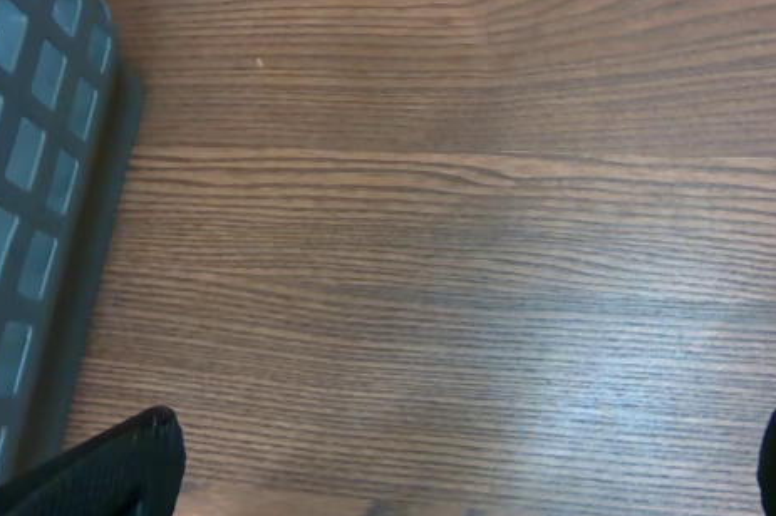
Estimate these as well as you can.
To reach the grey plastic basket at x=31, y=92, the hand has to go left.
In tool coordinates, the vertical delta from the gripper's pointing axis to the grey plastic basket is thirty-five millimetres up.
Ignoring sideways offset, the grey plastic basket is ahead of the fingertips along the approach axis by one hundred thirty-six millimetres.
